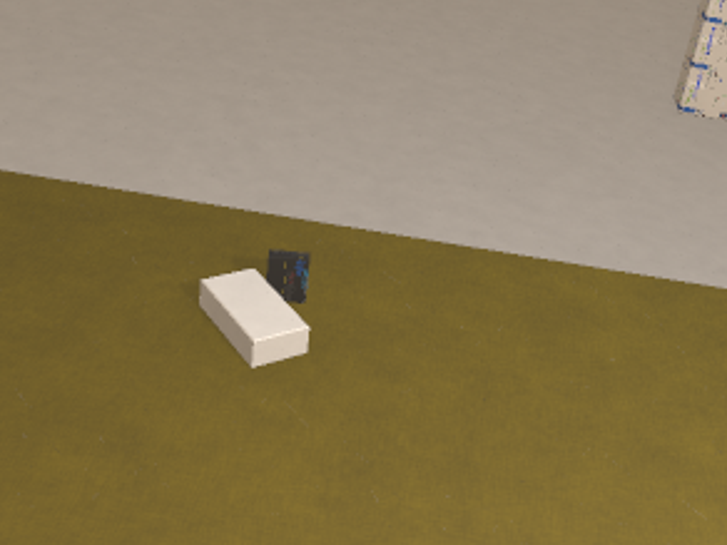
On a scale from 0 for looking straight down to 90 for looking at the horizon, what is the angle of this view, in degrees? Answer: 58°
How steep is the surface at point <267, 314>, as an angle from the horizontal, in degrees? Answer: 0°
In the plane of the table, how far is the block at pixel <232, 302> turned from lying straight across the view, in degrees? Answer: 58°
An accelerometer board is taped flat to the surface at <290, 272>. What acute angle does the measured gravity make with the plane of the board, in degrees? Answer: 1°
